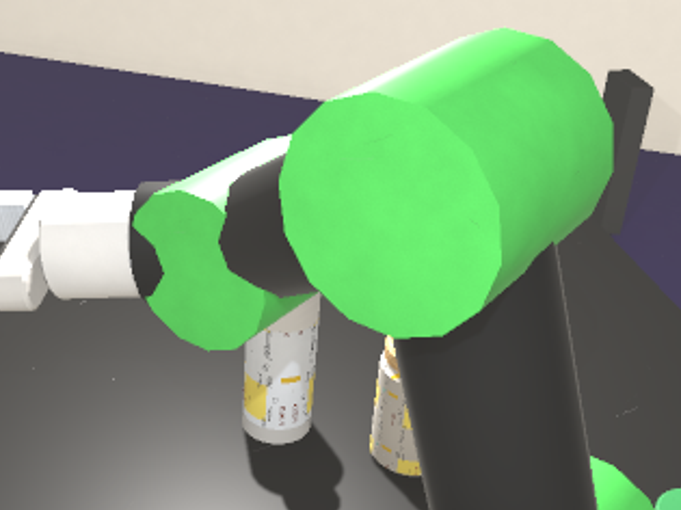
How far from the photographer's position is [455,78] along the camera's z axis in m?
0.477

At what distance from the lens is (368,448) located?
3.135 ft

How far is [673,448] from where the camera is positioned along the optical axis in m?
0.990

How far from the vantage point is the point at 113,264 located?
2.416 feet

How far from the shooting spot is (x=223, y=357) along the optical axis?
3.475ft

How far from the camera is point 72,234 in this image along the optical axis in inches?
29.09

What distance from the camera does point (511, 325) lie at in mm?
499

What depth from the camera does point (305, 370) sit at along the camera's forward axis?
0.927 meters

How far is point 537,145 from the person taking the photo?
476 millimetres

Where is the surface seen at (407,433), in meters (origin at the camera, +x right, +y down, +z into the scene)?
(0.053, 0.142, 0.901)
